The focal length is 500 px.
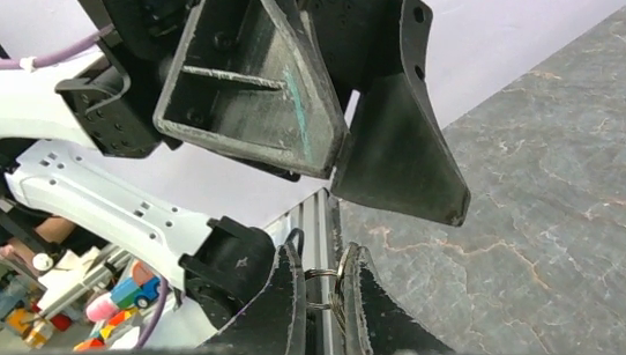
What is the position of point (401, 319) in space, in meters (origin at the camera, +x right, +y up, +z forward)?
(0.016, -0.026, 0.088)

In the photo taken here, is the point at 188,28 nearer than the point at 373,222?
Yes

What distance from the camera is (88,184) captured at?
0.482m

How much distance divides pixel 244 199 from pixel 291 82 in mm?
665

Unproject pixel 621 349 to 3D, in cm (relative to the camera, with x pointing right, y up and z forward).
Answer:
(19.3, -10.7, 29.6)

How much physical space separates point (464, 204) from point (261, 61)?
8.3 cm

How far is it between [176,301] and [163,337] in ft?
0.236

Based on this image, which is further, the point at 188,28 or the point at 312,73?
the point at 188,28

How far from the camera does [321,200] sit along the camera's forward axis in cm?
76.4

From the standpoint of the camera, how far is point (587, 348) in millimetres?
312

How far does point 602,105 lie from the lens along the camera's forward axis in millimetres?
492

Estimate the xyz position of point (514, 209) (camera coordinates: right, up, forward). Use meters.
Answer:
(0.190, -0.031, 0.461)

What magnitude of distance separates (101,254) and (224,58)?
1.318 metres

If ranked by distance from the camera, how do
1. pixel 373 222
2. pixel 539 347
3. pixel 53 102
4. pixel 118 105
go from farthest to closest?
pixel 373 222 > pixel 53 102 > pixel 539 347 > pixel 118 105

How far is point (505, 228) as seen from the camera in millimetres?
451

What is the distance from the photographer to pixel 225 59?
0.187 metres

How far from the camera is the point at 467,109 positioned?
744 millimetres

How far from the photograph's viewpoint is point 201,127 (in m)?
0.181

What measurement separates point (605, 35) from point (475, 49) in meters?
0.171

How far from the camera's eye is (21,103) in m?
0.385

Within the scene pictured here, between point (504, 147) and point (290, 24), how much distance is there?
45.0 cm

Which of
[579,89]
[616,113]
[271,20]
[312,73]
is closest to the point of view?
[312,73]

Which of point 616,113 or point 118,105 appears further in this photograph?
point 616,113
